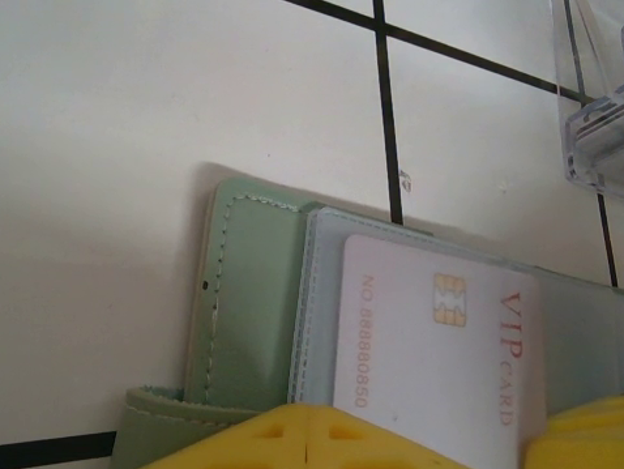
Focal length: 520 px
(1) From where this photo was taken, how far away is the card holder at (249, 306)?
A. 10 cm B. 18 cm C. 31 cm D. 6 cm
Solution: A
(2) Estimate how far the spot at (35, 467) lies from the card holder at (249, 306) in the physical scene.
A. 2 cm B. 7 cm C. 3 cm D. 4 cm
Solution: D
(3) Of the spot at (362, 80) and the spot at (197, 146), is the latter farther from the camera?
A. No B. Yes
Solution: A
